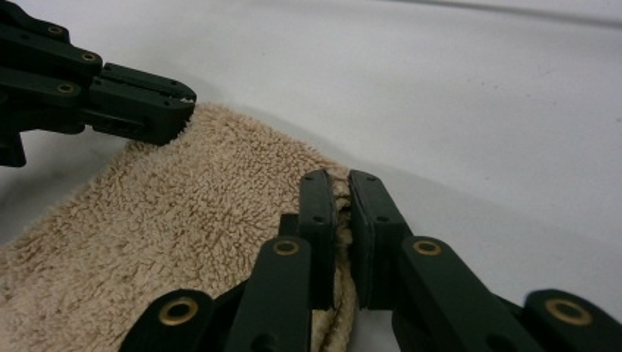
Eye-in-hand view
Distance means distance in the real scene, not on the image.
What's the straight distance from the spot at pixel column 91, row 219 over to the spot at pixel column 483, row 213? 153 mm
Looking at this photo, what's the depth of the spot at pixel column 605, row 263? 88 mm
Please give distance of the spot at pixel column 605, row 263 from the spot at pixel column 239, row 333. 101 mm
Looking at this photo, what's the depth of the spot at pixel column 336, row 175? 104 mm
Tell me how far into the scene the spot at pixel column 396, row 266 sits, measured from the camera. 75 mm
